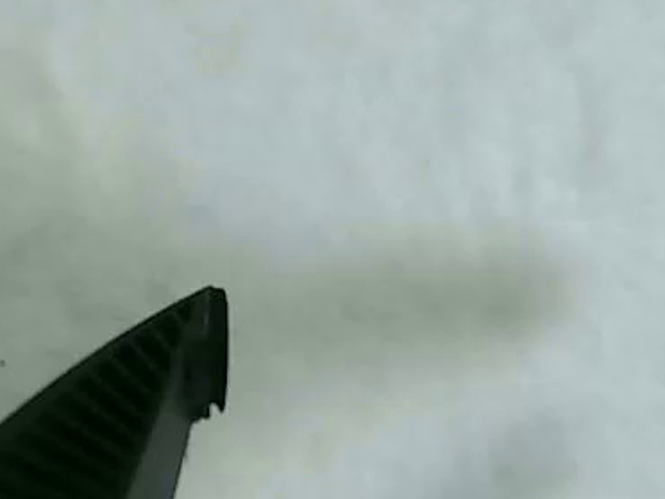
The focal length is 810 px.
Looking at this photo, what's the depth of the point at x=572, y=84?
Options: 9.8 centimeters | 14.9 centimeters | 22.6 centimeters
14.9 centimeters
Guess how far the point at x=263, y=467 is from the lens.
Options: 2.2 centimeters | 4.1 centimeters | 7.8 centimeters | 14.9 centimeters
14.9 centimeters
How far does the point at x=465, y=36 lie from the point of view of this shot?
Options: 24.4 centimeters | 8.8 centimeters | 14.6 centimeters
14.6 centimeters
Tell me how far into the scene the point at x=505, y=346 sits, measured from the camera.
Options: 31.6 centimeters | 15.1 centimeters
15.1 centimeters
